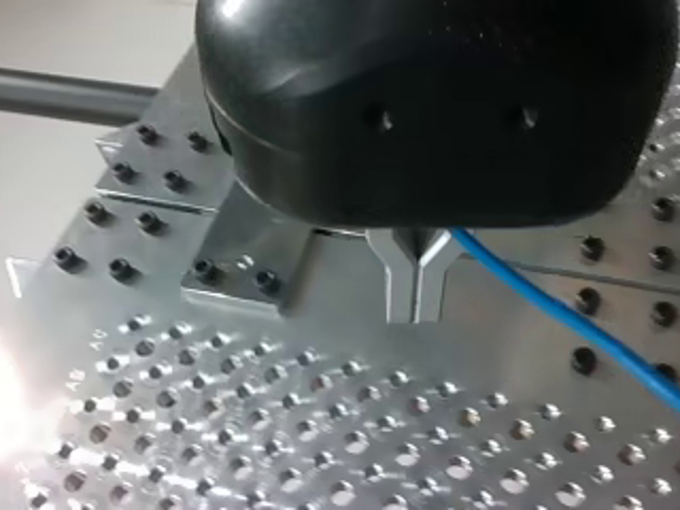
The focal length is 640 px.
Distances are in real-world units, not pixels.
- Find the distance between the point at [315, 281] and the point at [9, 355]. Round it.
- 14 cm.
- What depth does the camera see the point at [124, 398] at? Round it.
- 27 cm.
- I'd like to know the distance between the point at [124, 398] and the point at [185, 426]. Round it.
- 3 cm.
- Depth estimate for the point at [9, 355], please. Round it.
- 29 cm.
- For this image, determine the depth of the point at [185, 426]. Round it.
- 26 cm.
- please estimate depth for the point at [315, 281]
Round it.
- 30 cm.
